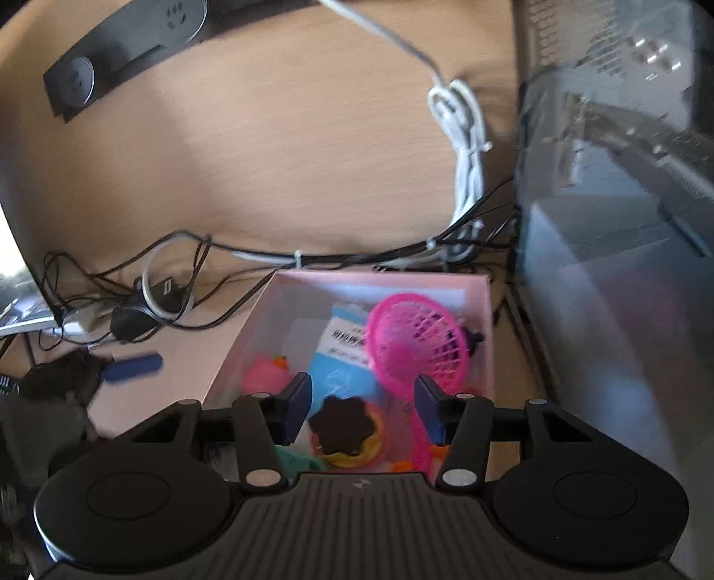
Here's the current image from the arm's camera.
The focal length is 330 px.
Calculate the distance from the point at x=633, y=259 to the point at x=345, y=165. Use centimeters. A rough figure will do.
27 cm.
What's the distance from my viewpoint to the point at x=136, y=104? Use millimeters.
250 mm.
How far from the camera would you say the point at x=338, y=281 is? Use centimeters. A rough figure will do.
29 cm.
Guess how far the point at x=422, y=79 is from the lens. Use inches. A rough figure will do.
10 in.
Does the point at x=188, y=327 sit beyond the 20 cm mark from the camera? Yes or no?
Yes.
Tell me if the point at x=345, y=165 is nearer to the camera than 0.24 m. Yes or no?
No.
